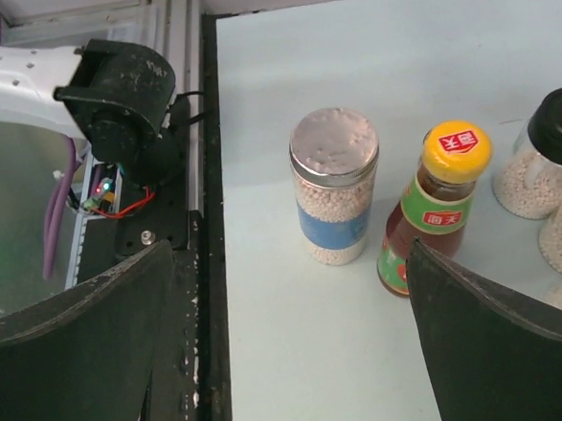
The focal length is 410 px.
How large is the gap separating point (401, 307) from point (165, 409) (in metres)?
0.21

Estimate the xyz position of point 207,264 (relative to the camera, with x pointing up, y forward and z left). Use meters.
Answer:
(-0.052, 0.401, 0.071)

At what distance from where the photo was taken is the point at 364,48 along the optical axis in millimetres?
507

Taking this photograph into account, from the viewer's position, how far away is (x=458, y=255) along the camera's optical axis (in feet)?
1.21

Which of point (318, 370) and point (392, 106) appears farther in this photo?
point (392, 106)

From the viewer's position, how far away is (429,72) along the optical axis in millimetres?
477

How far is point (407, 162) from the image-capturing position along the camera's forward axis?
42.2 centimetres

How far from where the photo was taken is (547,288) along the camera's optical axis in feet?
1.14

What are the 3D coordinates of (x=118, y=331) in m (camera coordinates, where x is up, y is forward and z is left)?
(-0.030, 0.103, 0.040)

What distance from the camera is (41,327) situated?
7.6 cm

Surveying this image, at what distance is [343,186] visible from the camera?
0.860 ft

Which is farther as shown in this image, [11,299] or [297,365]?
[11,299]

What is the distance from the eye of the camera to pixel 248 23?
1.821 feet

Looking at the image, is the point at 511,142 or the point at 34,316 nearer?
the point at 34,316

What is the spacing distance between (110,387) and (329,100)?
16.60 inches

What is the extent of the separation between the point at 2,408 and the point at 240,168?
38.8 centimetres

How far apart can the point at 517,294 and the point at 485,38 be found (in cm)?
49.7
